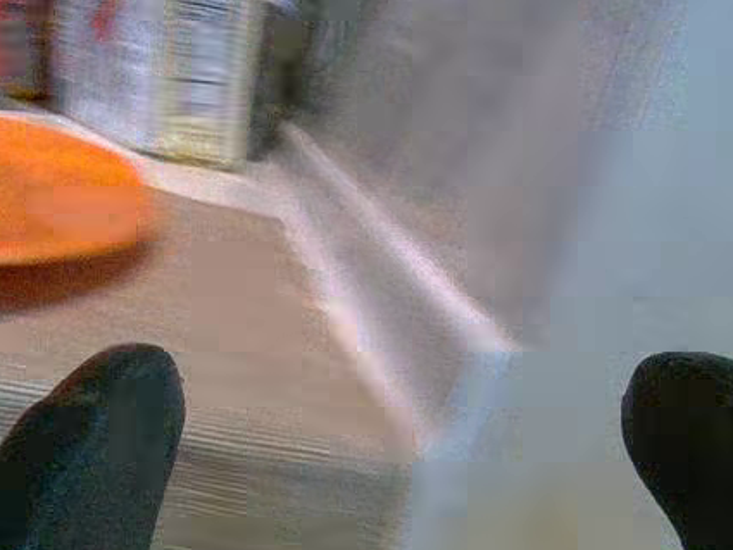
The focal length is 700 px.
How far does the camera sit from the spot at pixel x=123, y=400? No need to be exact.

8 centimetres.

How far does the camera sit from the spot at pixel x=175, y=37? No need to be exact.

44 centimetres.

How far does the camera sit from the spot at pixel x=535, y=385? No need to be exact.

17 centimetres.

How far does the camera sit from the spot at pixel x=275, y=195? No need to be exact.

45 centimetres.

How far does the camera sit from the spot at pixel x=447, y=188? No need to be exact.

24 centimetres.

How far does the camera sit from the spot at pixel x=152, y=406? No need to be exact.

9 centimetres.

